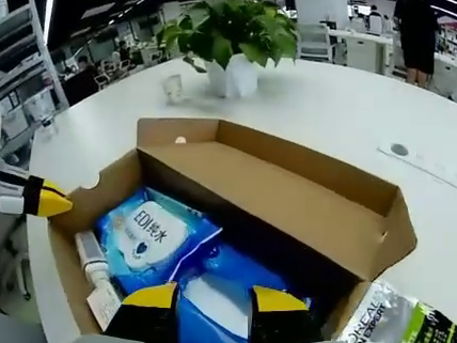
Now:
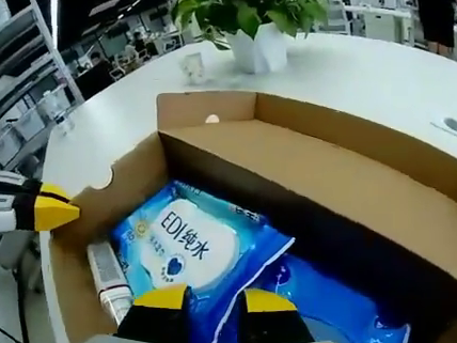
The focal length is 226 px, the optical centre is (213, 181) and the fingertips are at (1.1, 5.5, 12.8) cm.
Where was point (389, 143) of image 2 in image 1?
[321, 166]
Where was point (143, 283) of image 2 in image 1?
[118, 262]
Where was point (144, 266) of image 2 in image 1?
[120, 250]
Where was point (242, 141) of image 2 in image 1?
[202, 161]
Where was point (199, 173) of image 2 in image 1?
[165, 183]
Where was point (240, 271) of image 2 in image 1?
[183, 248]
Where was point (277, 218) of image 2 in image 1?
[215, 216]
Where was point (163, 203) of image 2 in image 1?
[137, 204]
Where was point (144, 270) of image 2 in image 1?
[119, 253]
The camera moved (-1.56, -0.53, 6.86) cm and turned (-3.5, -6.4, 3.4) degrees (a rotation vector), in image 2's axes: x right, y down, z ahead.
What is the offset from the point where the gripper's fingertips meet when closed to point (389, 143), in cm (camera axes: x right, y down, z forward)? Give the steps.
In image 1: (321, 166)
Lens distortion: too large to triangulate
Estimated depth ~ 17.8 cm
Right of the camera ~ 18.0 cm
Down from the camera ~ -3.8 cm
Offset = (right, down, depth) - fingertips = (18.0, -3.8, 17.8) - (1.1, 5.5, 12.8) = (16.9, -9.3, 5.0) cm
If I closed now, would that point be between the fingertips? no
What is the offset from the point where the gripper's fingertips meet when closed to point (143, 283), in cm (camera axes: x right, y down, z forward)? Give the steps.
In image 1: (118, 262)
Lens distortion: large, but it mostly cancels out here
Corrected for the turn = (118, 262) rotated by (3.5, 6.4, -3.4) degrees = (152, 248)
Parallax in y = 248 - 283 = -35 px
Pixels from centre = 248 - 181 = 67 px
Depth = (focal length * move down - pixels from centre * move ahead) / parallax = (226 * (-0.53) - 67 * 6.86) / (-35) = (-119.78 - 459.62) / (-35) = -579.4 / (-35) = 16.6 cm
Right of the camera ~ -5.7 cm
Down from the camera ~ 8.4 cm
Offset = (right, down, depth) - fingertips = (-5.7, 8.4, 16.6) - (1.1, 5.5, 12.8) = (-6.8, 2.9, 3.8) cm
If I closed now, would that point be between the fingertips? no
